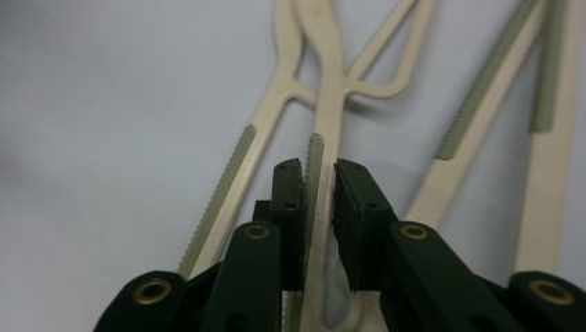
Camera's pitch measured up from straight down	22 degrees
